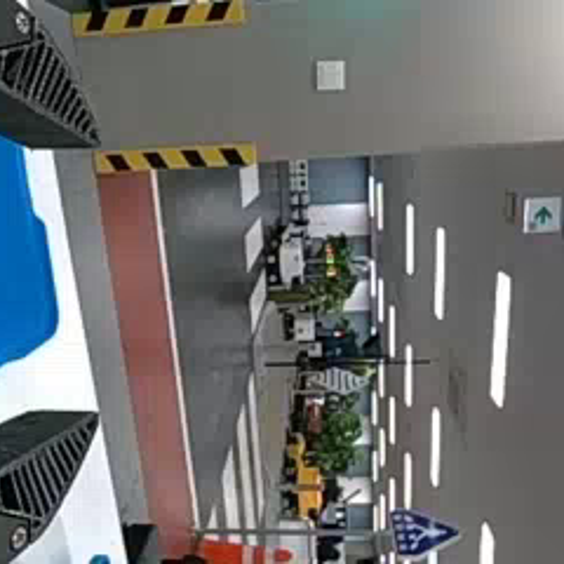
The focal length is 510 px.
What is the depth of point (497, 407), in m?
4.810
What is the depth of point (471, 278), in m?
5.475
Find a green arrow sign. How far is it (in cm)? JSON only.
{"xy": [541, 215], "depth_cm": 327.0}
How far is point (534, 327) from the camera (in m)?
3.891
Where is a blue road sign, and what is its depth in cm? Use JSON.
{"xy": [417, 532], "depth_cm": 374.5}
